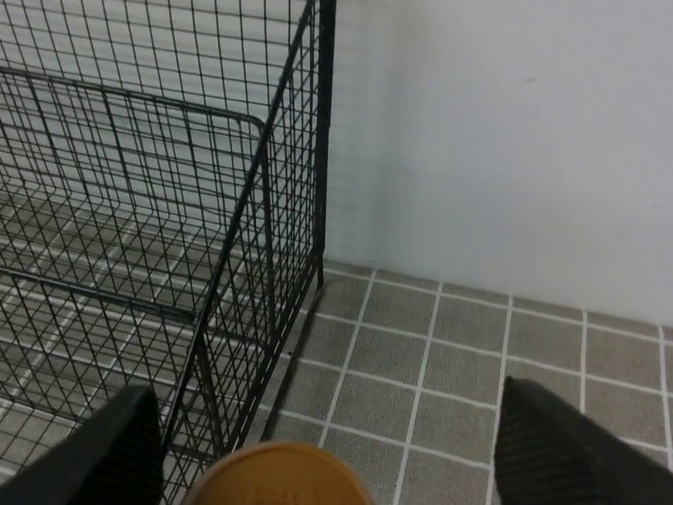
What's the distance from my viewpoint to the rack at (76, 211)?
The distance between the camera and the rack at (76, 211) comes out to 522 mm.
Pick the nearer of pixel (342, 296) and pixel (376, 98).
In the depth comparison of pixel (342, 296) and pixel (376, 98), the closer one is pixel (376, 98).
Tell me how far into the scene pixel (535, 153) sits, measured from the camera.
Pixel (535, 153) lies at roughly 370 mm from the camera.
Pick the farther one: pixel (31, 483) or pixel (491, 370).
For pixel (31, 483) versus pixel (491, 370), the deeper object is pixel (491, 370).
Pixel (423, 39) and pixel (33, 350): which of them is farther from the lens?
In terms of distance to the camera, between pixel (423, 39) and pixel (33, 350) the larger belongs to pixel (33, 350).
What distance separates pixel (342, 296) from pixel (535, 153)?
In the real scene, pixel (342, 296) and pixel (535, 153) are separated by 170 mm, point to point.
